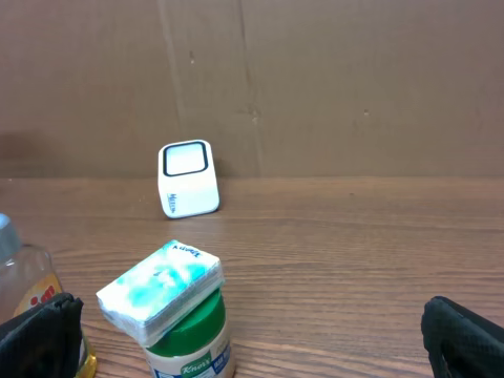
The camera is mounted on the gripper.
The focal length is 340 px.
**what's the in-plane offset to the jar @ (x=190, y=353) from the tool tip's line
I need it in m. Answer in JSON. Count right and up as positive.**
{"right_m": -0.048, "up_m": -0.129}

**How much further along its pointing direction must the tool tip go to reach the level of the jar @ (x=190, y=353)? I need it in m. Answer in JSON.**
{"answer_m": 0.093}

